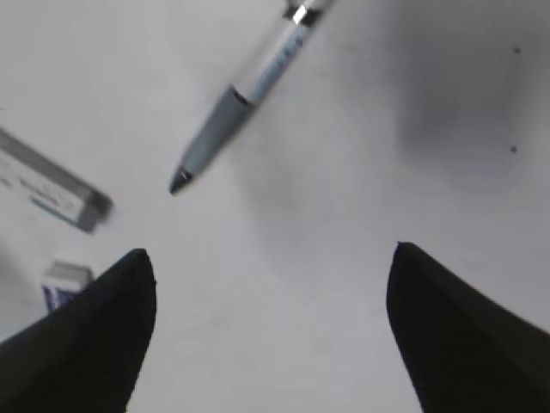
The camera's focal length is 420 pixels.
The spot at pixel (284, 360) or the spot at pixel (33, 160), farther from camera? -> the spot at pixel (284, 360)
Tell me if the spot at pixel (33, 78) is nearer to the camera than 40 centimetres. -> yes
Compute the depth of the spot at pixel (498, 171) in camera coordinates. Give it in cm. A rough figure will do. Spell it out. -> seventeen centimetres
Give me the range from the camera to the spot at pixel (296, 268). Give it in cm. A rough figure will do. Spell it out. -> twenty centimetres
Distance, the spot at pixel (33, 78) to the spot at pixel (498, 171) in cm? A rough figure will do. Spell it out. -> nineteen centimetres
please estimate depth for the spot at pixel (515, 244)
Give it in cm. A rough figure will do. Spell it out. -> nineteen centimetres
Along the viewing direction, how far away is the spot at pixel (108, 233) in cm? A rough figure will do. Spell it out. -> twenty centimetres
